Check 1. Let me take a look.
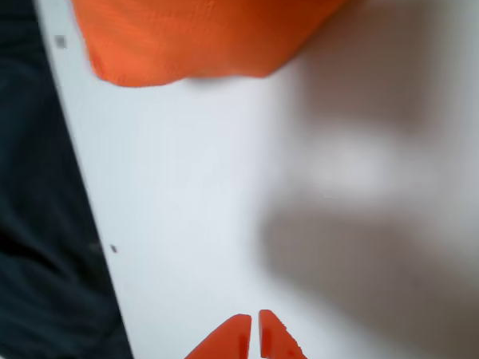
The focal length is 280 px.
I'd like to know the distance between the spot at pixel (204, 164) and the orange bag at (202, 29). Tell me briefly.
0.064 metres or so.
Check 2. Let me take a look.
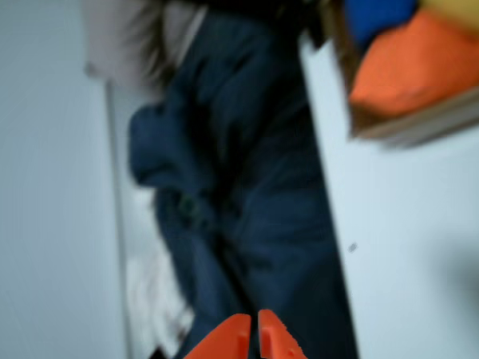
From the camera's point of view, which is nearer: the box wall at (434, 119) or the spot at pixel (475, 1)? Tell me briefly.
I'd say the spot at pixel (475, 1).
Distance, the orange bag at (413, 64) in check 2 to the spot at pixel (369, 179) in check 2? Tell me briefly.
About 0.144 metres, straight-line.
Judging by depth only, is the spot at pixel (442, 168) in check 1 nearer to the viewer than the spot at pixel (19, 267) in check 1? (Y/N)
Y
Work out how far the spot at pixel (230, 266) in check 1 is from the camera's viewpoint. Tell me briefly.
0.117 metres, roughly.
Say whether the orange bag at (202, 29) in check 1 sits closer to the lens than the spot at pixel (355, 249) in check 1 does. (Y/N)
Y
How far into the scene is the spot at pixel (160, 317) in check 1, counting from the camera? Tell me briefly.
It's roughly 0.179 metres from the lens.
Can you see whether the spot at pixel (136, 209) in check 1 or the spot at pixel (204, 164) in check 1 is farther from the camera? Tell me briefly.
Looks like the spot at pixel (136, 209) in check 1.
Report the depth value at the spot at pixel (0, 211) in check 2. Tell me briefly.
0.739 metres, roughly.
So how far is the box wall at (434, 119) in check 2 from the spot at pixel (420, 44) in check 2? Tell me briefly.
Around 0.046 metres, point to point.
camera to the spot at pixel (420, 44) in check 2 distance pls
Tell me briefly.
Roughly 0.162 metres.
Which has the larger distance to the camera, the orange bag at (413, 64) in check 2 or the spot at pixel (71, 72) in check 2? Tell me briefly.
That would be the spot at pixel (71, 72) in check 2.
